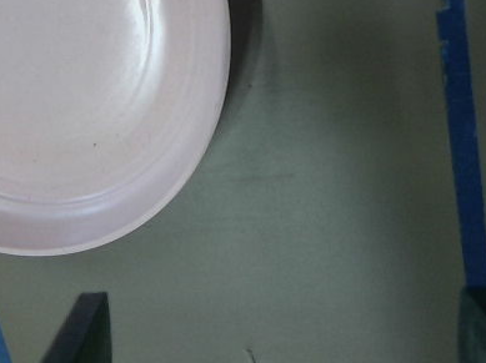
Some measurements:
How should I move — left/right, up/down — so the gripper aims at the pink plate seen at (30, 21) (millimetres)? 100mm left; 79mm up
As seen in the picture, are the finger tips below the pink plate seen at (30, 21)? yes
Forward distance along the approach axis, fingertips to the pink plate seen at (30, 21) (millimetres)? 94mm
